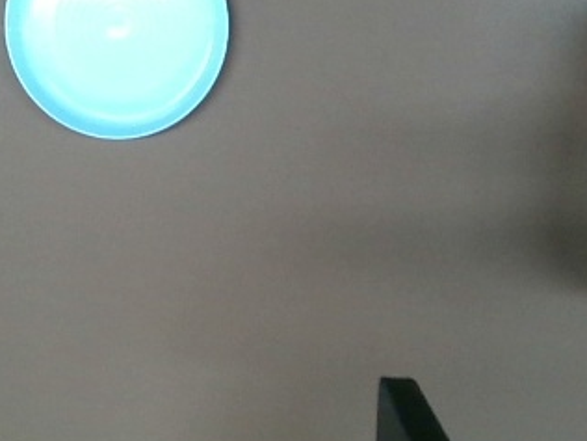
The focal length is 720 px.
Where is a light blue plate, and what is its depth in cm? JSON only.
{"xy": [116, 2], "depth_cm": 59.4}
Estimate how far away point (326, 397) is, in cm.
64.6
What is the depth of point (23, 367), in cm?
65.5
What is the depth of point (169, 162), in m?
0.622
